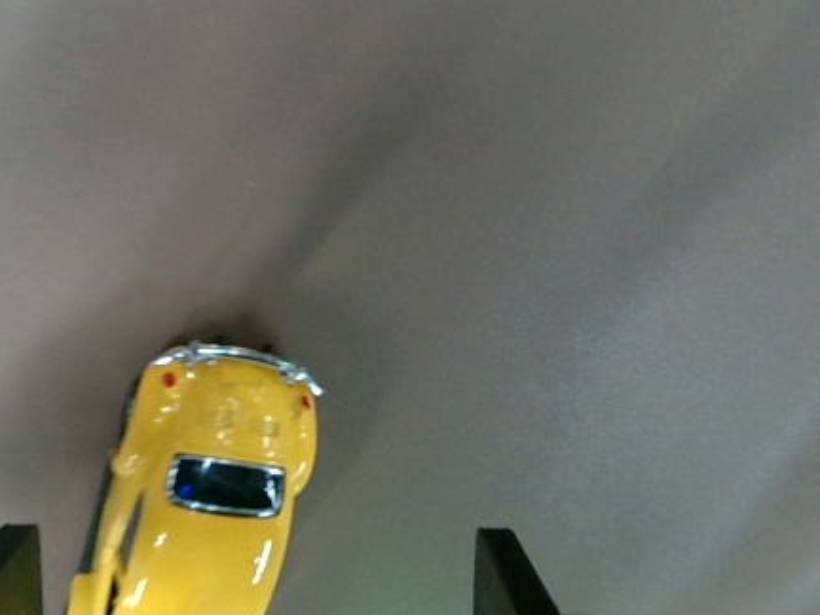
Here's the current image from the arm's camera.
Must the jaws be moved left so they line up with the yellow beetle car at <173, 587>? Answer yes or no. Yes
